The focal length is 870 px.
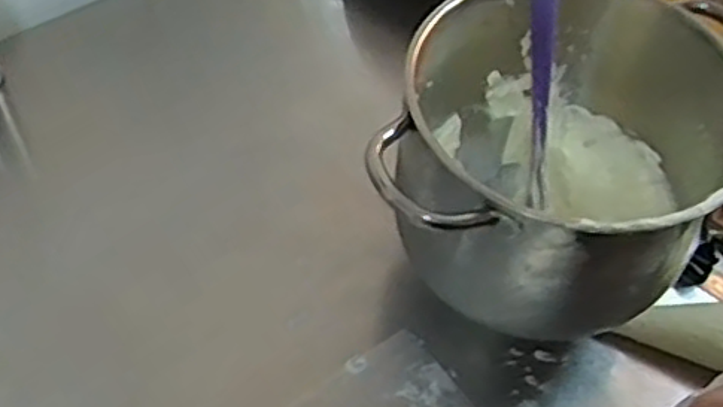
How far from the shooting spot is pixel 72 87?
111.3 centimetres

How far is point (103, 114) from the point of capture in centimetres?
113.0

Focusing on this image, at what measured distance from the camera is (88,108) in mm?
1127

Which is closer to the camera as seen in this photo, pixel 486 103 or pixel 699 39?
pixel 699 39

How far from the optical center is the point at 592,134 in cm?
72.4

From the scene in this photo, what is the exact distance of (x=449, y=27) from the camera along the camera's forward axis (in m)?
0.63

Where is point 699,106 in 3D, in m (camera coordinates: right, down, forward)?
(0.245, -0.070, 0.641)

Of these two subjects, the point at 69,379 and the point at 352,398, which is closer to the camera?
the point at 352,398

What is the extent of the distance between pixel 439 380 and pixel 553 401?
8.9cm

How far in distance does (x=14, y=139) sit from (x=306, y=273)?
0.36 m

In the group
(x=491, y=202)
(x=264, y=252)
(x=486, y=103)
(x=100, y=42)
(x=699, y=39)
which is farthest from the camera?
(x=100, y=42)

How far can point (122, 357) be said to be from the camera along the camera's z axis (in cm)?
82.7

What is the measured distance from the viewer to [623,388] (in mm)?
674

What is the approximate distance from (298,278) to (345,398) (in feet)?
0.50

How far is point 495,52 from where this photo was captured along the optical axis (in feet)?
2.26

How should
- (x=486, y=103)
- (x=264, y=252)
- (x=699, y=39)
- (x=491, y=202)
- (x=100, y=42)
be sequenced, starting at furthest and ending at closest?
(x=100, y=42) > (x=264, y=252) > (x=486, y=103) > (x=699, y=39) > (x=491, y=202)

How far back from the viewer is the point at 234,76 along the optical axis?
110.3 cm

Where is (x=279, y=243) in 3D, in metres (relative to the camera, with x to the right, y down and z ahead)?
(-0.076, 0.037, 0.799)

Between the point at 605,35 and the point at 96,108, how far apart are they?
70.6cm

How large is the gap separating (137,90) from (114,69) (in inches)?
1.52

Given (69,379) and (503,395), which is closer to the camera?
(503,395)

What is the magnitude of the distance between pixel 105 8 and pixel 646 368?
0.75 meters

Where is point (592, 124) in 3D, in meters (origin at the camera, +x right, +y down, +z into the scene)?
(0.189, -0.064, 0.721)
